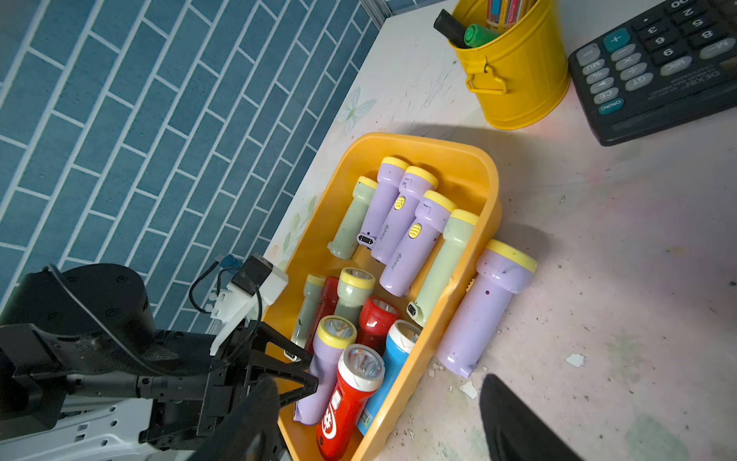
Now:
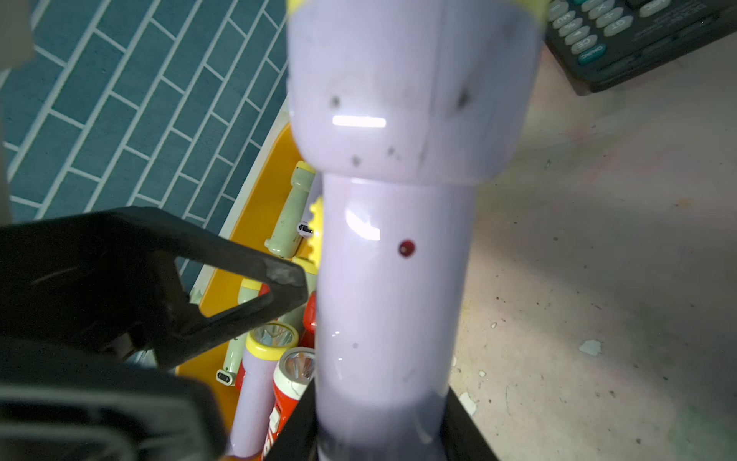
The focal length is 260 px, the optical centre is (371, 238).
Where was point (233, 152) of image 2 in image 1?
[293, 155]
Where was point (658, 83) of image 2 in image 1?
[673, 136]
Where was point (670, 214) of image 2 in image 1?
[661, 257]
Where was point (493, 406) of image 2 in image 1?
hidden
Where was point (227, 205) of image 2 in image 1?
[286, 200]
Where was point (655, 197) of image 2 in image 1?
[651, 241]
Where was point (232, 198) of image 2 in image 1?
[290, 195]
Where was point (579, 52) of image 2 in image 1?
[600, 103]
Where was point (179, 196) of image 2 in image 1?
[249, 192]
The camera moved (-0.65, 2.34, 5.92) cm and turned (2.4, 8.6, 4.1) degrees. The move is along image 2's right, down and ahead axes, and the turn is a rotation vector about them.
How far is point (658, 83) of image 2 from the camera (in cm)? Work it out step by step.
In image 1: (673, 136)
Lens distortion: small, but non-square pixels can throw off triangulation
Estimated depth ≈ 19.8 cm
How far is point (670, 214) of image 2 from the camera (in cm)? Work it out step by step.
In image 1: (661, 257)
Lens distortion: small
Without the rotation = (661, 257) rotated by (-2.4, -8.6, -4.1) degrees = (587, 248)
Disparity in x = 587 - 670 = -83 px
Pixels from centre = 587 - 371 = 216 px
Depth = (focal length × move right - pixels from centre × move ahead) / disparity = (260 × (-0.65) - 216 × 5.92) / (-83) = (-169 - 1278.72) / (-83) = -1447.72 / (-83) = 17.4 cm
